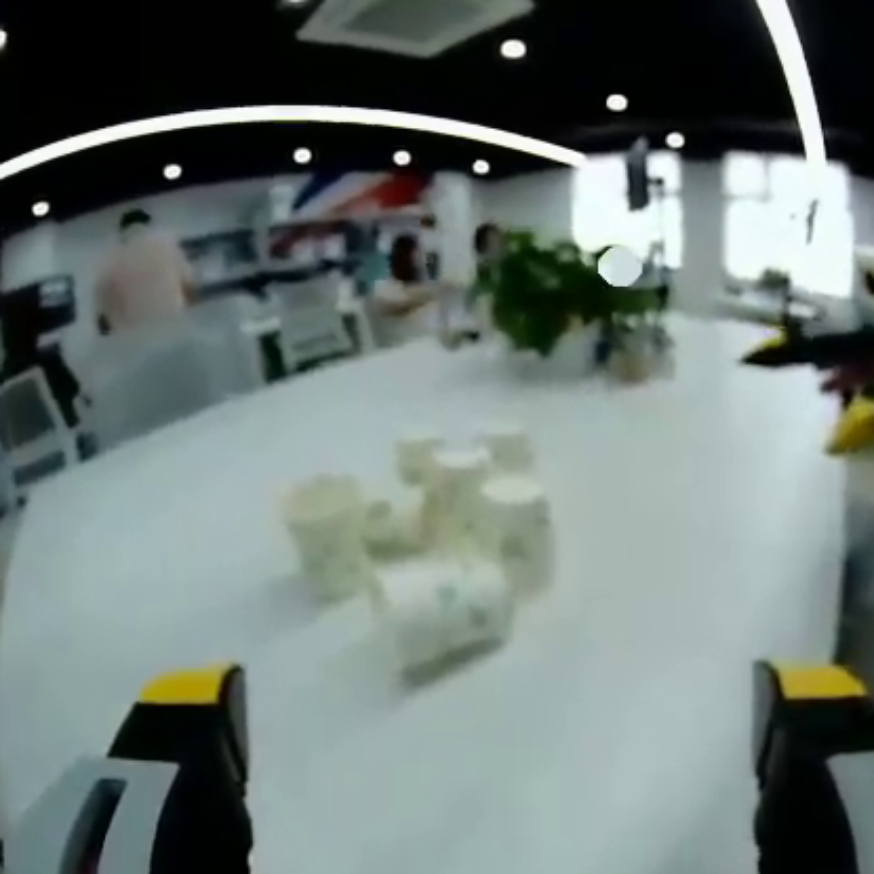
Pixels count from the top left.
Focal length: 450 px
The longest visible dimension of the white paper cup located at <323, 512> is 0.099m.
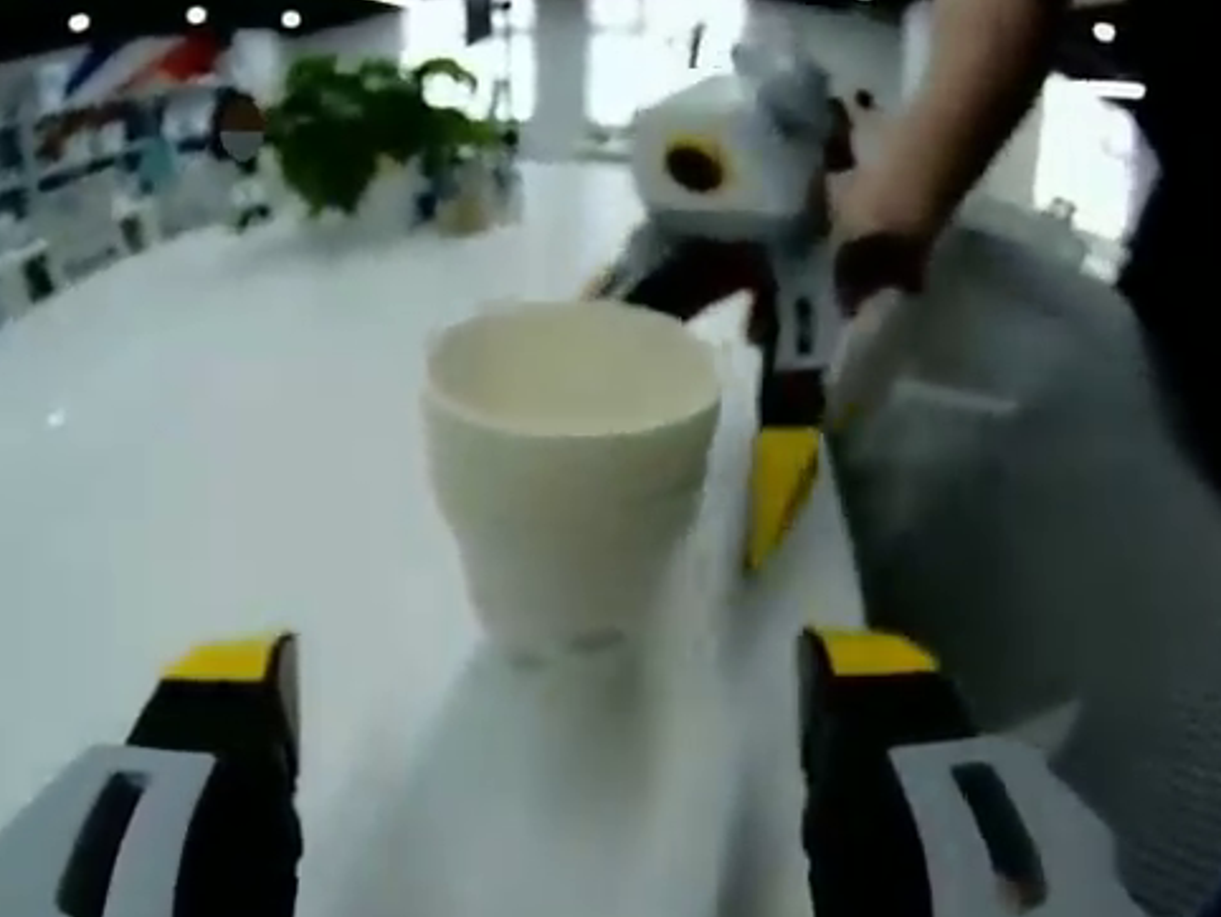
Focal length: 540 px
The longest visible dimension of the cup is 0.097m.
